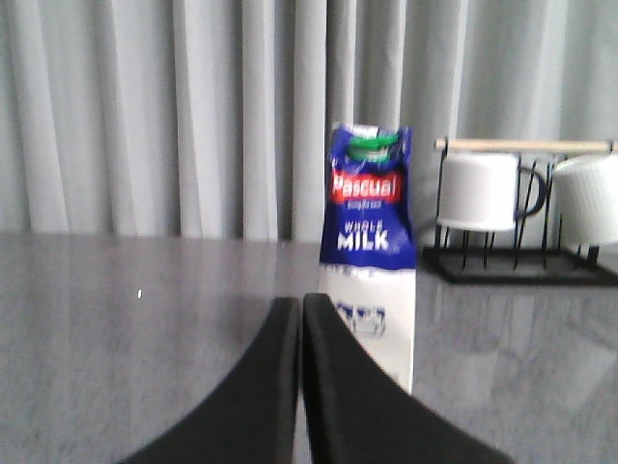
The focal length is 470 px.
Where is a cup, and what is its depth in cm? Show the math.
Pixel: (479, 181)
Edge pixels: (440, 191), (546, 191)
Size in pixels = 546 - 440 = 106 px
Actual size ≈ 13.0 cm
Distance from the camera = focal length * actual size / size in pixels = 470 * 13.0 / 106 = 57.6 cm
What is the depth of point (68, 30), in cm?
76.6
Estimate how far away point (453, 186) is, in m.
0.595
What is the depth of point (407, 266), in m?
0.329
